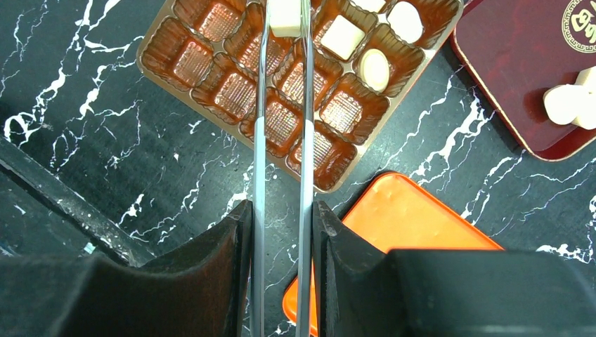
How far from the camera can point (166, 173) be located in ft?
0.98

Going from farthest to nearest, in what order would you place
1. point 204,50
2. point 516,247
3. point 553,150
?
point 516,247
point 553,150
point 204,50

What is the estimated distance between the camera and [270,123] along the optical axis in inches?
10.72

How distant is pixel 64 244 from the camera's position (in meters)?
0.31

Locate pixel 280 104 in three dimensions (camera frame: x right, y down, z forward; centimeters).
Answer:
(-1.6, -6.0, 27.0)

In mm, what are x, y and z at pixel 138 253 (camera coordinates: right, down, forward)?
(-164, 85, 311)

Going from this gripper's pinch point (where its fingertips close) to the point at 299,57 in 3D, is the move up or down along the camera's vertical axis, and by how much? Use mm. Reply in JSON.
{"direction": "up", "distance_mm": 115}

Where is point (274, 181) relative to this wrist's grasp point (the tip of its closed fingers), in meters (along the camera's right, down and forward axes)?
(-0.016, -0.008, 0.150)

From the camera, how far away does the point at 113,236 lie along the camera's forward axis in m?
0.31

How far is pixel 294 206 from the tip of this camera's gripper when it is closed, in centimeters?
15.4

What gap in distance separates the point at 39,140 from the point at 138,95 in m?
0.11

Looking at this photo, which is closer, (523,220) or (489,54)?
(489,54)

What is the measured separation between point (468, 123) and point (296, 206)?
0.18 meters

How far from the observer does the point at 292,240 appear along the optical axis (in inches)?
12.13

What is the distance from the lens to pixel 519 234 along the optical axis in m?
0.30

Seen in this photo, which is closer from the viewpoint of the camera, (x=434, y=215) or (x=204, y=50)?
(x=204, y=50)

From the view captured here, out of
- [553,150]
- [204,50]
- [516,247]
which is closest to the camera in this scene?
[204,50]

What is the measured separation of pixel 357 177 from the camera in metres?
0.30

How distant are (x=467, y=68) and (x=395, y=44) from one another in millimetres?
85

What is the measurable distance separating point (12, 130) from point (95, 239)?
0.430 feet

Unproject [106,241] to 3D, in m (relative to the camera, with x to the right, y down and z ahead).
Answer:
(-0.197, 0.072, 0.310)

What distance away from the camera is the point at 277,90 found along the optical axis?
26.1cm

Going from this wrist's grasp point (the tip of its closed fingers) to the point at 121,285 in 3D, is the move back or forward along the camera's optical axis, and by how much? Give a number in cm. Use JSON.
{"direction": "back", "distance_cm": 10.8}

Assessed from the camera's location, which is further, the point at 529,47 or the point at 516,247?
the point at 516,247

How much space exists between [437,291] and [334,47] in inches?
9.65

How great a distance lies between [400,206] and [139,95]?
274 mm

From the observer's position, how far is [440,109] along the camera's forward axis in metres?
0.29
